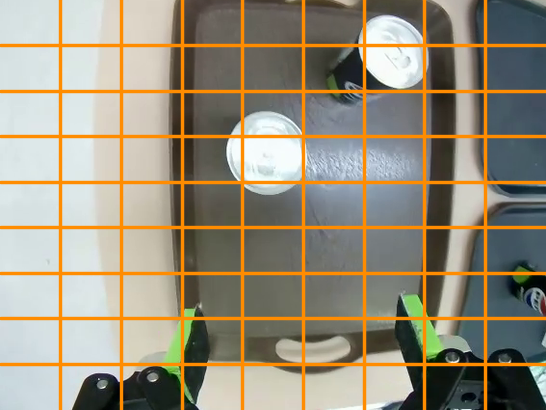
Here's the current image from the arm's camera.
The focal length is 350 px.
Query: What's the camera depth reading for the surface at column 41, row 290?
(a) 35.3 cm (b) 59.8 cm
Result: a
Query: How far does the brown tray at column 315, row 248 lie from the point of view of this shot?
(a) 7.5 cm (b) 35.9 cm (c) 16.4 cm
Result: b
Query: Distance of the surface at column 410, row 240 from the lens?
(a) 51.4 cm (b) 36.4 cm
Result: b
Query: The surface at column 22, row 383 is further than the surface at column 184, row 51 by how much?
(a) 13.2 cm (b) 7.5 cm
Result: b
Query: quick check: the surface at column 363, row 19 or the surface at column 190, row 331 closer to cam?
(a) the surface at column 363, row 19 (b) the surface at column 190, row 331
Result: b
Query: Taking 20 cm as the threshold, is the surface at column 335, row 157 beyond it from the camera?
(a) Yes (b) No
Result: a
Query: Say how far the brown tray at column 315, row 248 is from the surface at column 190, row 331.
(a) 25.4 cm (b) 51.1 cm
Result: a
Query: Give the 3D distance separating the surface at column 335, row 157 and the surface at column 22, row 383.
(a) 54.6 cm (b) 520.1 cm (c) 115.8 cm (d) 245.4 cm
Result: a
